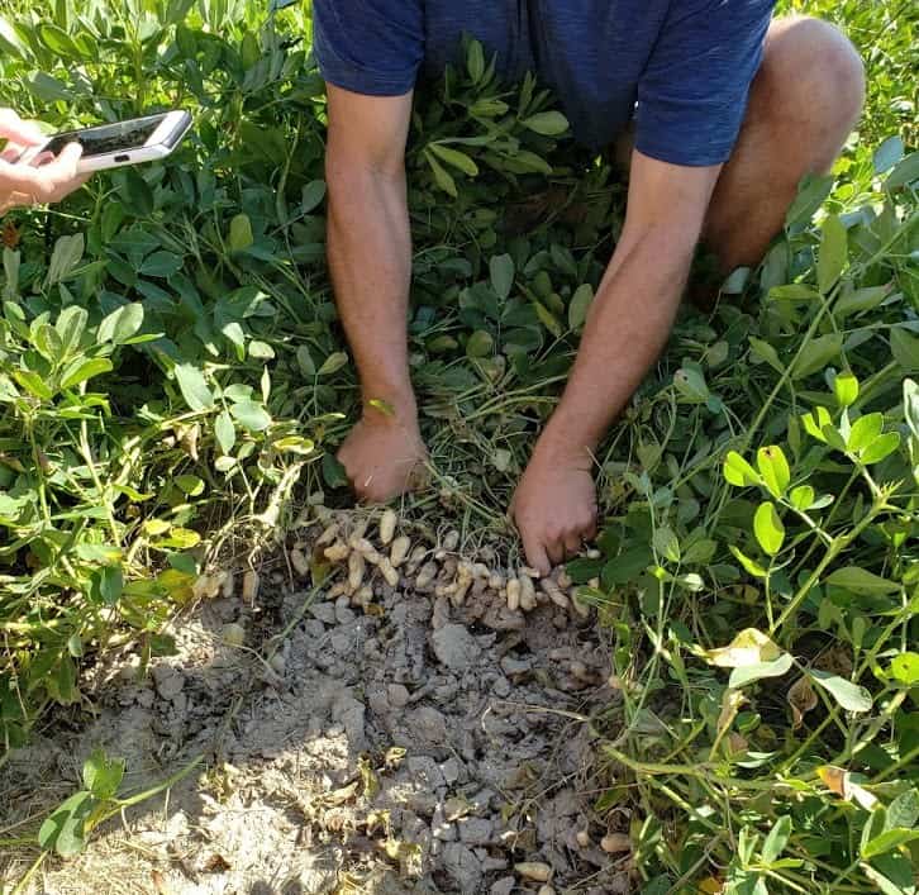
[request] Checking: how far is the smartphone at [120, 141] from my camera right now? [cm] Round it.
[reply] 135
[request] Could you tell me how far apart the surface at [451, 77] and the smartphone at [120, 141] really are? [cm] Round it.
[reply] 29
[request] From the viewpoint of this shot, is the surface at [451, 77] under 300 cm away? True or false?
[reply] True.
